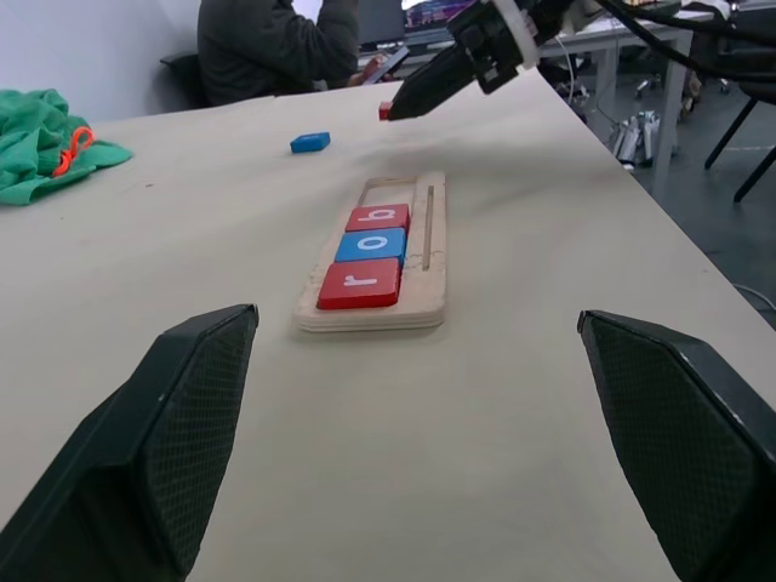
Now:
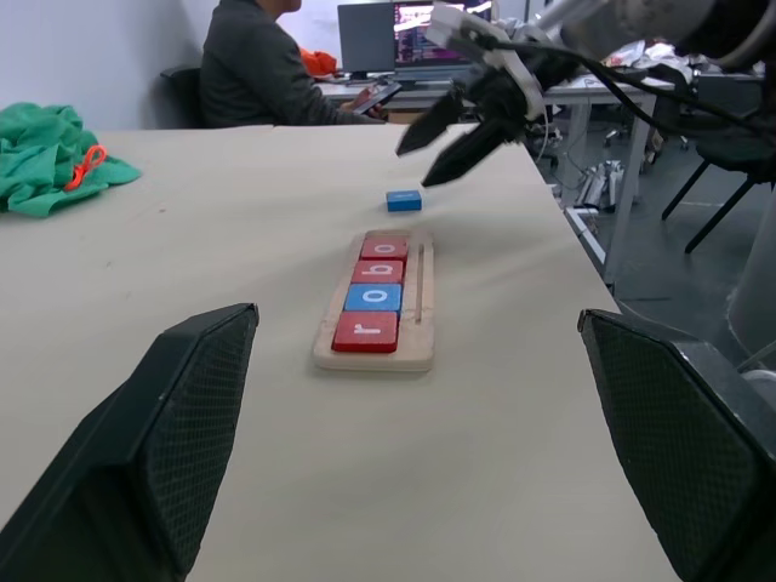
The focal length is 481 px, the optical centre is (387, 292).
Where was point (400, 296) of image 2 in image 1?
[404, 241]
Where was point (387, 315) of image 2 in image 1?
[386, 263]
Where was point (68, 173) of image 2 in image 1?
[55, 160]
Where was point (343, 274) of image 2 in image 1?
[337, 224]
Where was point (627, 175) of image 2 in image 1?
[663, 125]
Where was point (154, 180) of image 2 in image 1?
[146, 158]
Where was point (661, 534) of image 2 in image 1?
on the gripper
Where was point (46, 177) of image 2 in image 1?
[27, 163]
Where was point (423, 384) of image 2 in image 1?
[434, 342]
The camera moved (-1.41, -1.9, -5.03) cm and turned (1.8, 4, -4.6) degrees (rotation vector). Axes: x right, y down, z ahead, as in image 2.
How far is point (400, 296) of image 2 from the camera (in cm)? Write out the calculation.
In image 1: (404, 241)
Lens distortion: small
With the camera's turn undone = (404, 241) rotated by (-1.8, -4, 4.6) degrees = (374, 256)
Disparity in y = 256 - 296 = -40 px
Pixels from centre = 256 - 292 = -36 px
Depth = (focal length × move down - pixels from centre × move ahead) / disparity = (481 × (-1.9) - (-36) × (-5.03)) / (-40) = (-913.9 - 181.08) / (-40) = -1094.98 / (-40) = 27.4 cm
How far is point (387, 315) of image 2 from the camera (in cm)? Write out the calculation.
In image 1: (386, 263)
Lens distortion: small
With the camera's turn undone = (386, 263) rotated by (-1.8, -4, 4.6) degrees = (354, 277)
Disparity in y = 277 - 315 = -38 px
Pixels from centre = 277 - 292 = -15 px
Depth = (focal length × move down - pixels from centre × move ahead) / disparity = (481 × (-1.9) - (-15) × (-5.03)) / (-38) = (-913.9 - 75.45) / (-38) = -989.35 / (-38) = 26.0 cm
